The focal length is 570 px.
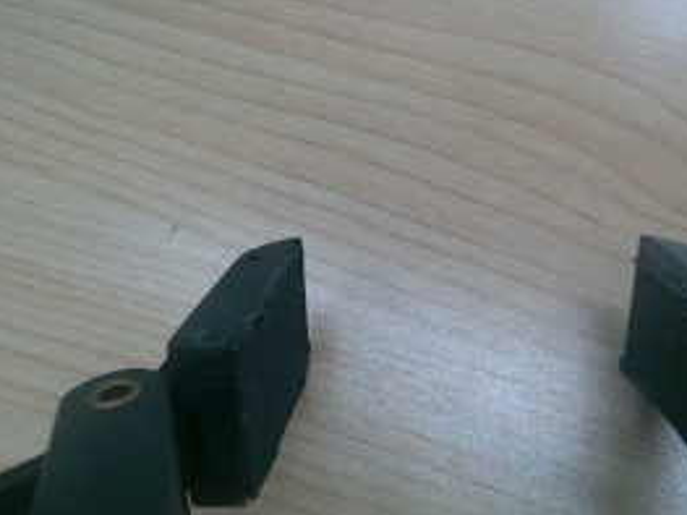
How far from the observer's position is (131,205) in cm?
13.4

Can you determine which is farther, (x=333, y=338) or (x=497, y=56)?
(x=497, y=56)

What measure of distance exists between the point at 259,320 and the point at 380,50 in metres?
0.10

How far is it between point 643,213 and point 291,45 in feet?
0.33

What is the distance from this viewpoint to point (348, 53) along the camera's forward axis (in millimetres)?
150

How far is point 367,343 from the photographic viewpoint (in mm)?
111

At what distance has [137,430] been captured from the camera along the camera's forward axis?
6.0cm

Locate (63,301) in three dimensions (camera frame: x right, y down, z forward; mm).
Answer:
(-56, 9, 124)

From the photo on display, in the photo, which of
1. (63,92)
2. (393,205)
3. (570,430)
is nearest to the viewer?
(570,430)

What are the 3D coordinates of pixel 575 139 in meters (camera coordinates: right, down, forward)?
(0.055, -0.028, 0.128)

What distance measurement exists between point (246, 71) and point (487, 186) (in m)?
0.07

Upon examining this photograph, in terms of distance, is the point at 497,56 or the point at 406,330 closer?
the point at 406,330

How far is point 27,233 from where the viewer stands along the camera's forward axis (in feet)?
0.44

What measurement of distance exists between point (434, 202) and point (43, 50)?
0.381 feet

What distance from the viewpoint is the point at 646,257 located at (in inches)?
3.27

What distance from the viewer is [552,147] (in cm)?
12.8

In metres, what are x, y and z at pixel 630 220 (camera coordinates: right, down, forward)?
(0.062, -0.008, 0.116)

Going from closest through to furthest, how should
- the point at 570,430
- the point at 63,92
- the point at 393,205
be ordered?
the point at 570,430 → the point at 393,205 → the point at 63,92

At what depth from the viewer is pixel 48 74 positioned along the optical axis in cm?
15.8

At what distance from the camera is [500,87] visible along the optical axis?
0.454 feet

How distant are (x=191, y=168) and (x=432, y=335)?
69 millimetres

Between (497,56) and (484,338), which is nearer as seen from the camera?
(484,338)
